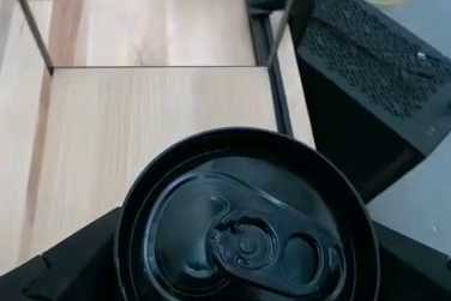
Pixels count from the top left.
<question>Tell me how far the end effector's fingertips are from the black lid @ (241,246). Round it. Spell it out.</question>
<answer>Four centimetres</answer>
